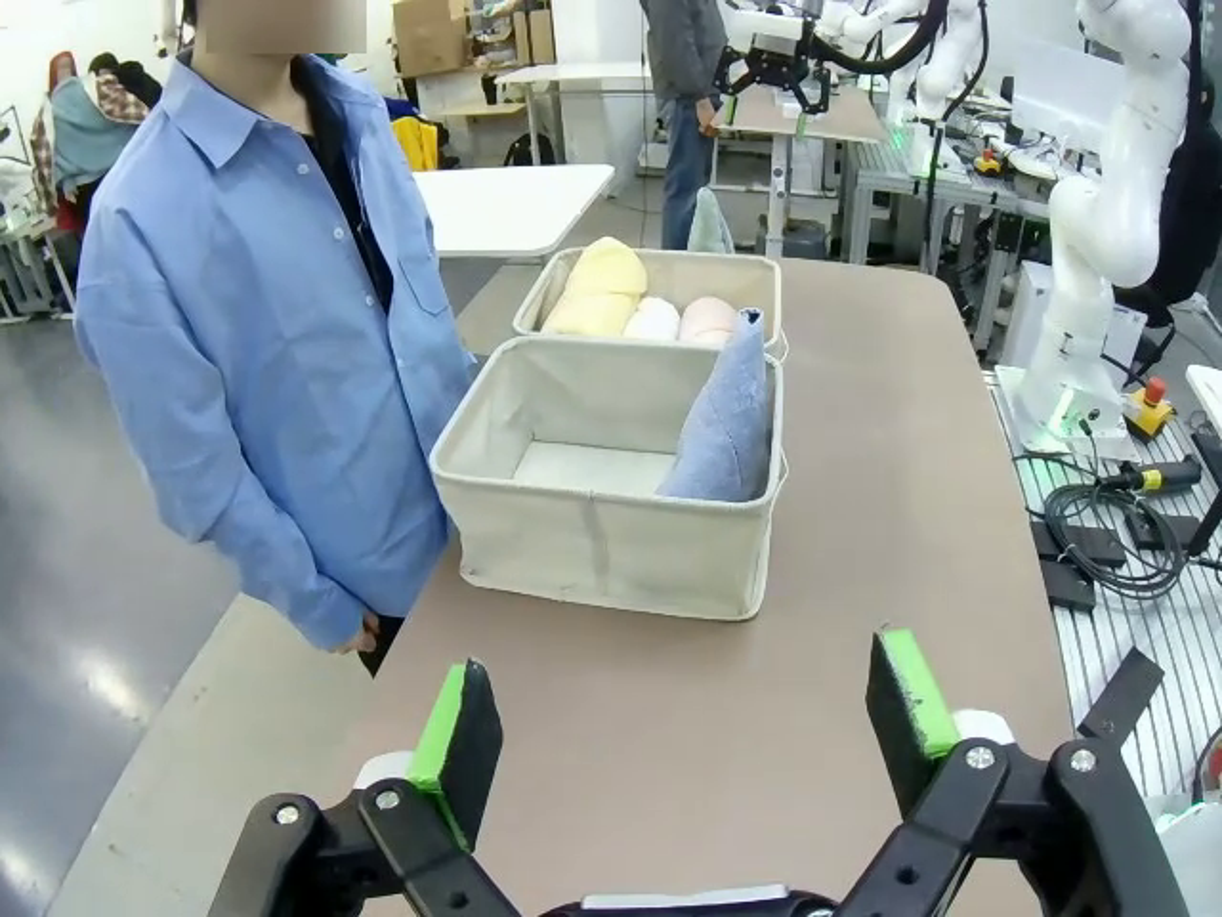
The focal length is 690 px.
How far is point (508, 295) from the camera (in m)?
3.133
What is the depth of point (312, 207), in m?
0.601
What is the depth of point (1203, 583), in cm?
71.0
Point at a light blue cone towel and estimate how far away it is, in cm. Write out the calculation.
Pixel: (726, 423)
Opposite edges: (698, 398), (771, 427)
Size in the image = sqrt((771 - 698)^2 + (427 - 398)^2) = 79 px
Physical size ≈ 7.1 cm
Distance from the camera = focal length * physical size / size in the image = 690 * 7.1 / 79 = 62.0 cm
